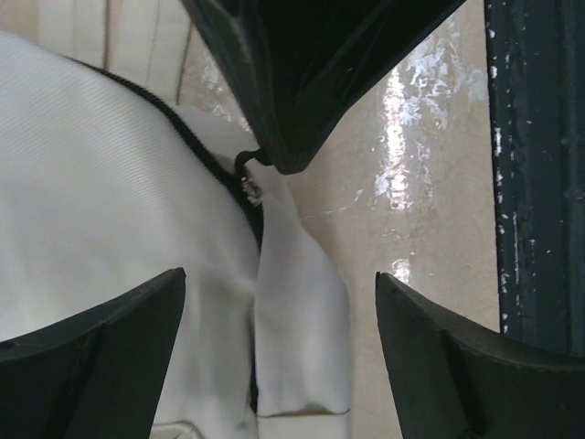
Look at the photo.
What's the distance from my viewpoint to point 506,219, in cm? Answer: About 23.1 centimeters.
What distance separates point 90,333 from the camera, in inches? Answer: About 3.2 inches.
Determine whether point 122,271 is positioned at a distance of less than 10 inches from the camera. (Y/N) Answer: Y.
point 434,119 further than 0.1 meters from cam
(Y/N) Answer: Y.
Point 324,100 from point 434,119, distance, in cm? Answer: About 15.8 centimeters.
